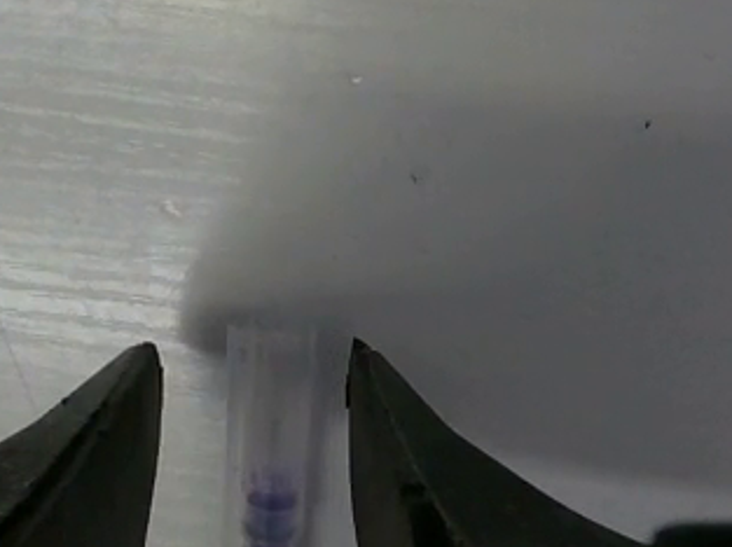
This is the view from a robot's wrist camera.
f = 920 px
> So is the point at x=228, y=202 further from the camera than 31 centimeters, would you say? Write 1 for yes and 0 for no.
0
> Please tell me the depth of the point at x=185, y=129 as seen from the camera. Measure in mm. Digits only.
143
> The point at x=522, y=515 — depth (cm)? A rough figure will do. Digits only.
8
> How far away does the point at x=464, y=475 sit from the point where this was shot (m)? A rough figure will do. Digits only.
0.09
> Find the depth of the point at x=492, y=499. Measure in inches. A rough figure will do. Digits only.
3
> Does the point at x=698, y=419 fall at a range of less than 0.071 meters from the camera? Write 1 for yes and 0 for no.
0
